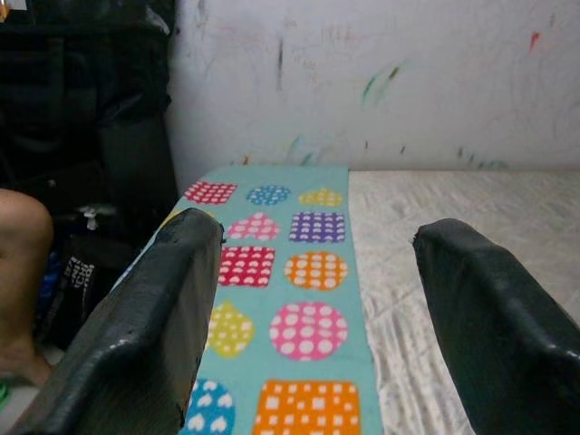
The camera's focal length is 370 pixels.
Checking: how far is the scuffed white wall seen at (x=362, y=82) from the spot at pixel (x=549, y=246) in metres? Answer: 0.682m
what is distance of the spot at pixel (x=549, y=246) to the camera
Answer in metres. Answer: 0.804m
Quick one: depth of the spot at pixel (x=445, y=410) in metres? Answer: 0.477m
